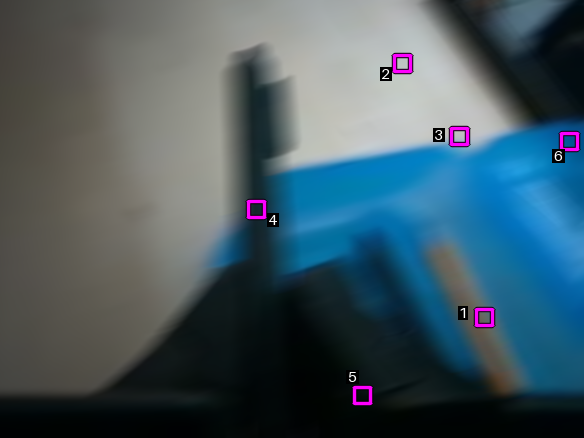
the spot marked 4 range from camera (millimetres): 112
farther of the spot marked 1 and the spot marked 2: spot marked 2
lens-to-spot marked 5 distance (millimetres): 65
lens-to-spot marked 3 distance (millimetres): 335
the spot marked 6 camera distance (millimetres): 338
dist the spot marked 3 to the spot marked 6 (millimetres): 62
